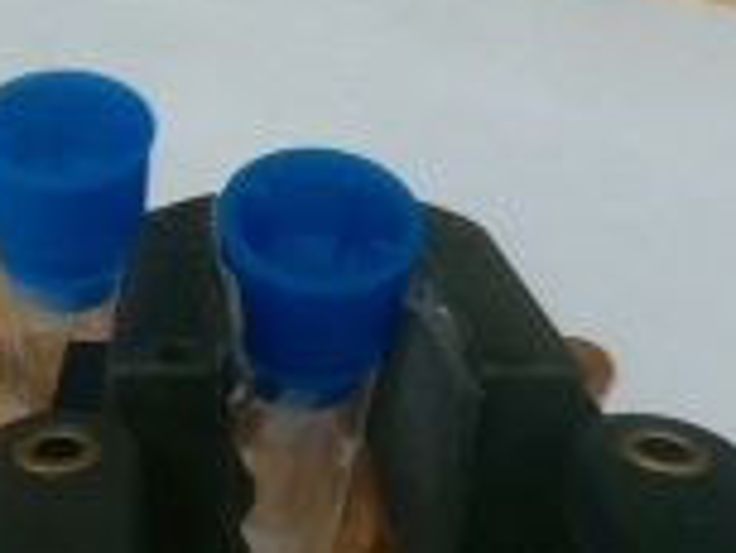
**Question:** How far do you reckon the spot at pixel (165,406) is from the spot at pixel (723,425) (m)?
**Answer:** About 0.180 m

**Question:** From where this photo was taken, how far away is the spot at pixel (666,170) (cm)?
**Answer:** About 27.6 cm

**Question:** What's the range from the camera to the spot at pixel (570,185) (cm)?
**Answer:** About 27.0 cm

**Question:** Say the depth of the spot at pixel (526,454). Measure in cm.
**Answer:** About 7.7 cm

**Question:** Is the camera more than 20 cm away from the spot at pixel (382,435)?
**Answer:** No

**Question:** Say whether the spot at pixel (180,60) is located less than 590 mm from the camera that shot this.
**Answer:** Yes

